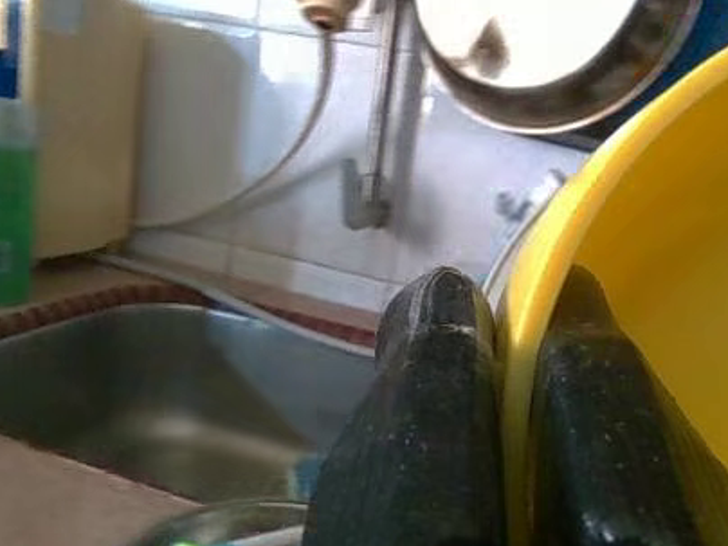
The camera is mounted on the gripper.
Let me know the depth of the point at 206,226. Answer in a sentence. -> I'd say 815 mm.
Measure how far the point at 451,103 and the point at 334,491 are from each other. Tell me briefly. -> Close to 662 mm.
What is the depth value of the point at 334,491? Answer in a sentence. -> It's about 63 mm away.
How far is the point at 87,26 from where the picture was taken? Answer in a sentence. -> The camera is 690 mm from the point at 87,26.
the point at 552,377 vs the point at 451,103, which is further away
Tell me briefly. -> The point at 451,103, I'd say.
